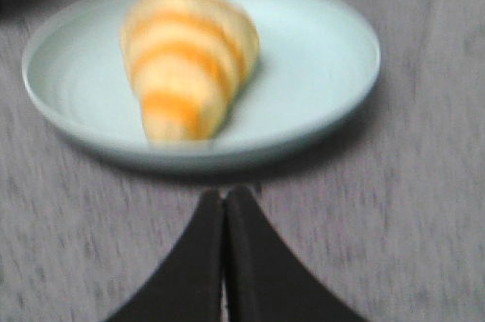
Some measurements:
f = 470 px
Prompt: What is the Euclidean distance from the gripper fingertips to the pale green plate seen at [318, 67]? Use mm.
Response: Around 192 mm

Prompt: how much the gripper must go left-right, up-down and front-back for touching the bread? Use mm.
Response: 19 mm left / 9 mm up / 140 mm forward

